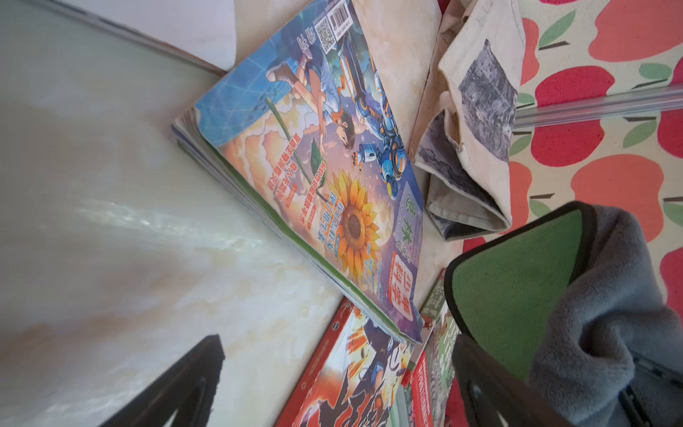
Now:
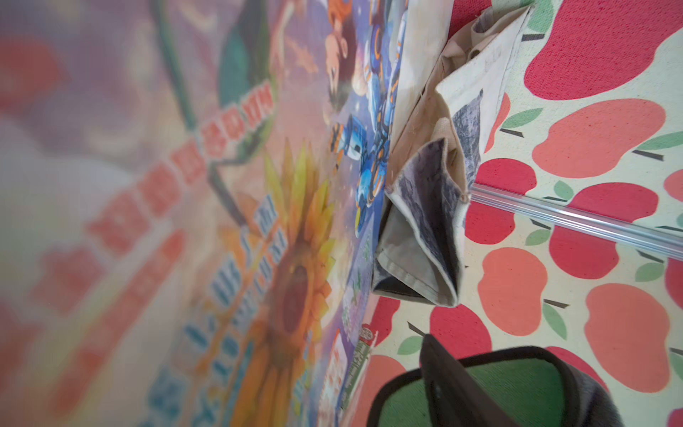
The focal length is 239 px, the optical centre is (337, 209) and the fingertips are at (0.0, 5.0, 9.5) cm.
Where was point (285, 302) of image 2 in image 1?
[349, 227]
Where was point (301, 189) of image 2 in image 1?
[343, 186]
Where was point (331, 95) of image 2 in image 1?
[346, 145]
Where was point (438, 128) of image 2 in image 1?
[440, 102]
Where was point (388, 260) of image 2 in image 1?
[440, 209]
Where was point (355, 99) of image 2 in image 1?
[360, 136]
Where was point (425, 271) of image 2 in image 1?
[476, 208]
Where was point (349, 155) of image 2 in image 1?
[366, 161]
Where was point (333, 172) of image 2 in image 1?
[359, 173]
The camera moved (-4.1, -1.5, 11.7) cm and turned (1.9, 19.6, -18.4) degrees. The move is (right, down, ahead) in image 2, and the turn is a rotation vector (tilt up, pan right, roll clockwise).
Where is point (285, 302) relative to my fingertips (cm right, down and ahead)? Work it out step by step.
Same point in image 1: (349, 227)
Lens distortion: small
Without the rotation = (349, 227) rotated by (-1.9, -19.6, 18.4) degrees = (258, 225)
Parallax in y = 225 − 302 = -77 px
Pixels from centre = 225 − 209 = 16 px
Depth = (focal length × move down − pixels from centre × move ahead) / parallax = (239 × (-1.5) − 16 × 11.7) / (-77) = (-358.5 − 187.2) / (-77) = -545.7 / (-77) = 7.1 cm
Right of the camera ≈ -1.5 cm
Down from the camera ≈ 2.6 cm
From the fingertips = (right, down, depth) − fingertips = (-1.5, 2.6, 7.1) − (0.0, 5.0, 9.5) = (-1.5, -2.4, -2.4) cm
Between the fingers? no
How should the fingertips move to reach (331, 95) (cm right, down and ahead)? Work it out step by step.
Same point in image 1: (346, 145)
Lens distortion: small
Without the rotation = (346, 145) rotated by (-1.9, -19.6, 18.4) degrees = (283, 144)
Parallax in y = 144 − 95 = 49 px
Pixels from centre = 144 − 209 = -65 px
Depth = (focal length × move down − pixels from centre × move ahead) / parallax = (239 × (-1.5) − (-65) × 11.7) / 49 = (-358.5 − (-760.5)) / 49 = 402 / 49 = 8.2 cm
Right of the camera ≈ -0.2 cm
Down from the camera ≈ -3.7 cm
From the fingertips = (right, down, depth) − fingertips = (-0.2, -3.7, 8.2) − (0.0, 5.0, 9.5) = (-0.2, -8.7, -1.3) cm
Between the fingers? no
